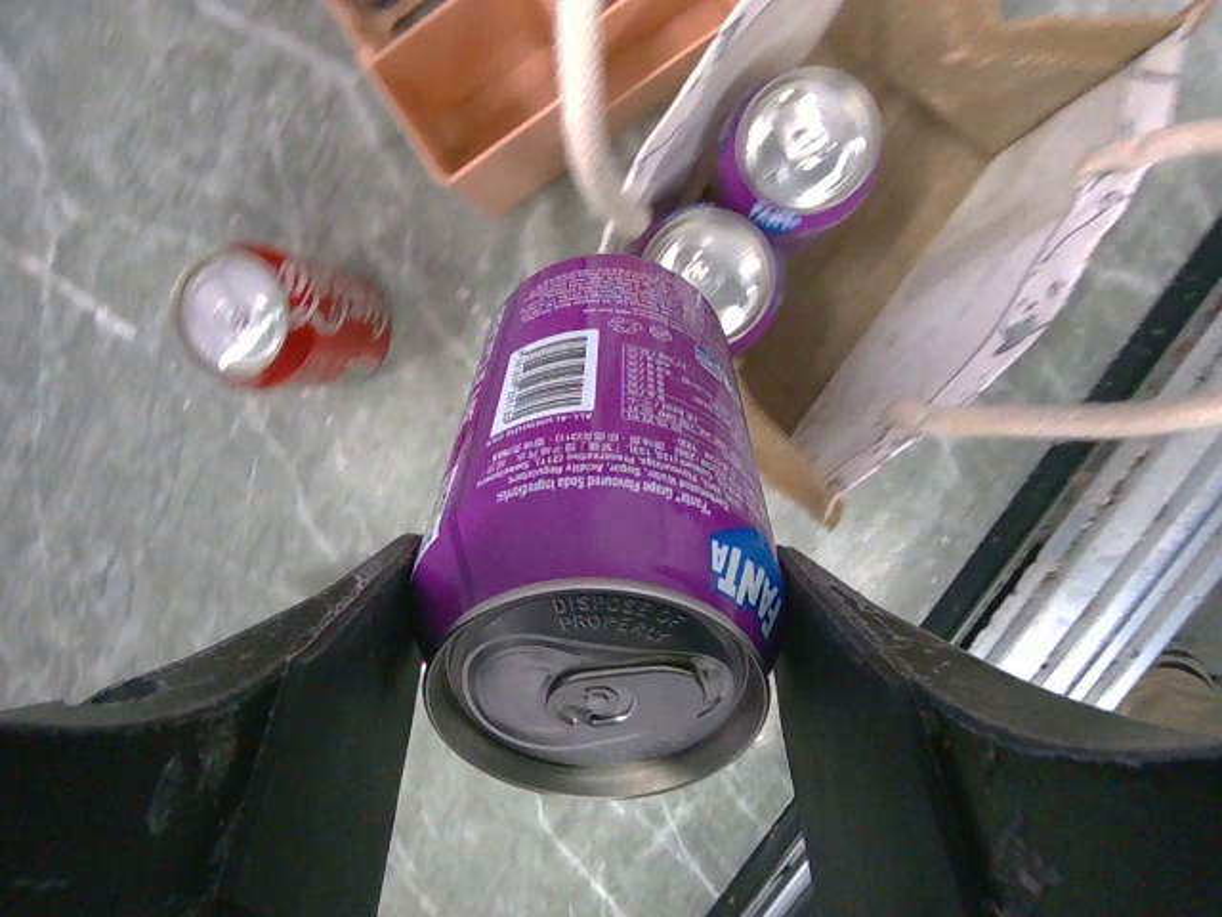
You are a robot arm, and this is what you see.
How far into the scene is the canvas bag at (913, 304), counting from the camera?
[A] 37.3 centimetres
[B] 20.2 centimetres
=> [A] 37.3 centimetres
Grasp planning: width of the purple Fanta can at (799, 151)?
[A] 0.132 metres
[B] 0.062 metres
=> [B] 0.062 metres
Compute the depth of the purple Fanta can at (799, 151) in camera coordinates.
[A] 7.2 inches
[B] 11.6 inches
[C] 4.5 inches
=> [B] 11.6 inches
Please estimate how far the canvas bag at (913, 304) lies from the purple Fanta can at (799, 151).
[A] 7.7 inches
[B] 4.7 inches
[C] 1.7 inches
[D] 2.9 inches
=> [B] 4.7 inches
